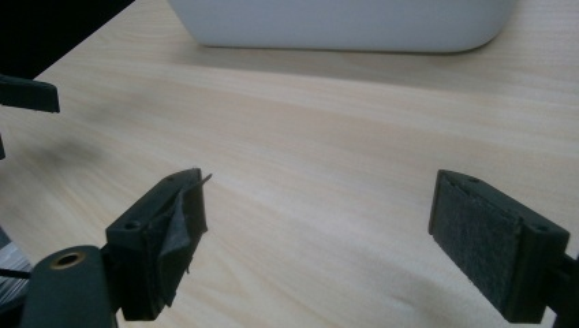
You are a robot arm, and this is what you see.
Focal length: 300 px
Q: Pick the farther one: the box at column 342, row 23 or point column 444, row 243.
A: The box at column 342, row 23.
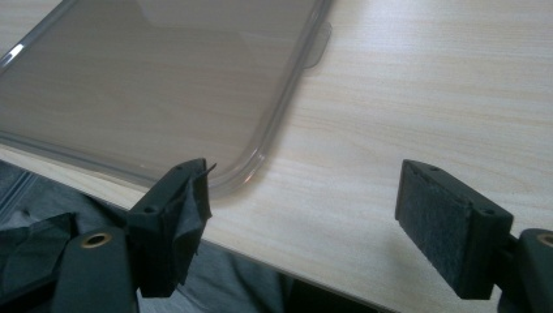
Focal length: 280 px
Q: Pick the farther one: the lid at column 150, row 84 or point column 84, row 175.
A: The lid at column 150, row 84.
